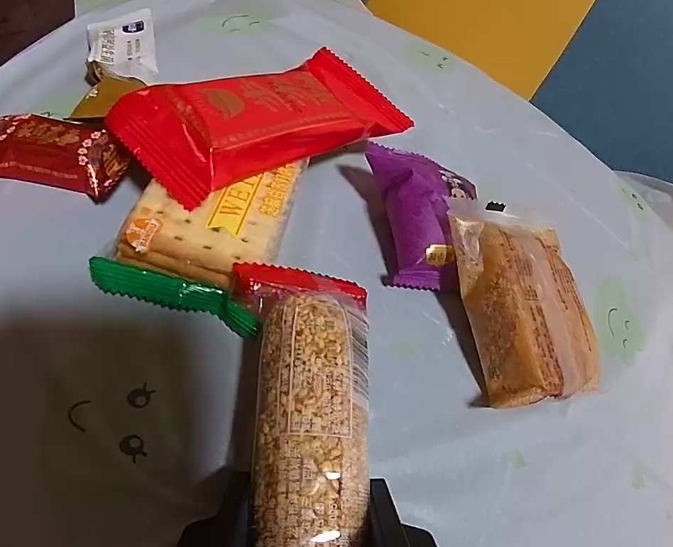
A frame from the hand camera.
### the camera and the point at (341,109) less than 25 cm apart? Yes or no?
yes

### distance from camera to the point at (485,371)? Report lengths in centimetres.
about 15.8 cm

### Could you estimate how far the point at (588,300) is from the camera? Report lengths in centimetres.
about 22.0 cm

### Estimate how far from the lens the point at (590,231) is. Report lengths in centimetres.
about 26.4 cm

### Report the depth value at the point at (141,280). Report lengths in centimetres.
about 12.8 cm

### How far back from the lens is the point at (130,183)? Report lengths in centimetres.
about 15.9 cm

